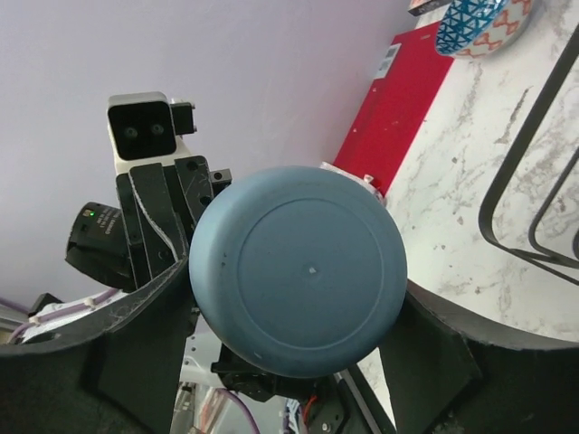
What's the distance from my viewpoint to the surface at (x=463, y=95)? No need to be exact. -> around 450 millimeters
Give me the depth of the surface at (x=450, y=129). No need to be exact. -> around 449 millimeters
how far behind the surface at (x=160, y=218), depth-wise, is the surface at (x=461, y=212)? No need to be exact. -> around 174 millimeters
Identify the one closer to the camera: the surface at (x=272, y=234) or the surface at (x=367, y=17). -> the surface at (x=272, y=234)
From the camera, how far is the surface at (x=526, y=92)? No need to be exact. -> around 357 millimeters
